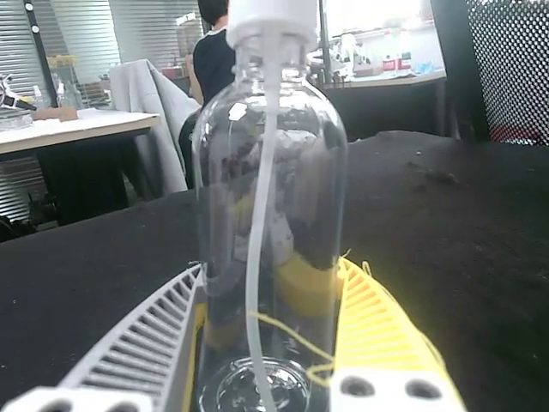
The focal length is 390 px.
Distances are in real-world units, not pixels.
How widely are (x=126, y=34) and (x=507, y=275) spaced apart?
260.6 cm

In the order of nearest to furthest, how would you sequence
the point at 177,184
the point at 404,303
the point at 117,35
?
the point at 404,303 < the point at 177,184 < the point at 117,35

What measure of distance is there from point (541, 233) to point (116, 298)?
242 mm

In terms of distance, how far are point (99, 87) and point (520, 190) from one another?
247.5 cm

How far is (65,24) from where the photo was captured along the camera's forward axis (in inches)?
85.18

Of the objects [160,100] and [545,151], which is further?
[160,100]

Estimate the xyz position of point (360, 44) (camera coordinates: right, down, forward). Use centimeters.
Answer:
(54.9, -89.2, 223.0)

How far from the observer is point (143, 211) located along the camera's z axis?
33.2 centimetres

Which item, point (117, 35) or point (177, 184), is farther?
point (117, 35)

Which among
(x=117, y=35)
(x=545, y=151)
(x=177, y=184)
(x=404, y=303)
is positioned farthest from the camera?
(x=117, y=35)

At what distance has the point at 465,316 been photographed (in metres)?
0.167

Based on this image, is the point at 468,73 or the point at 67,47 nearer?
the point at 468,73

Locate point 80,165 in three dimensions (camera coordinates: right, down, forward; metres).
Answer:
(-0.650, -0.126, 1.382)

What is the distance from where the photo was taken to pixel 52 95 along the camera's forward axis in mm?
2105

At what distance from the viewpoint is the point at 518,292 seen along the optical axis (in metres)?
0.177

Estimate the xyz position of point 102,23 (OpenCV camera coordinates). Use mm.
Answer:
(-944, -1033, 2285)

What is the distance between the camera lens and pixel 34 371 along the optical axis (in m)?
0.162

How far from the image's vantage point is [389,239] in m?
0.238

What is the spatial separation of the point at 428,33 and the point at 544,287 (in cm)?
210.2

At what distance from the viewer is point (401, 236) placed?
0.787ft

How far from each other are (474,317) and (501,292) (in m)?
0.024

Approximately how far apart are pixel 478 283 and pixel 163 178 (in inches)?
60.39

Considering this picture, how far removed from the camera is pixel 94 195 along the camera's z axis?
1433 millimetres
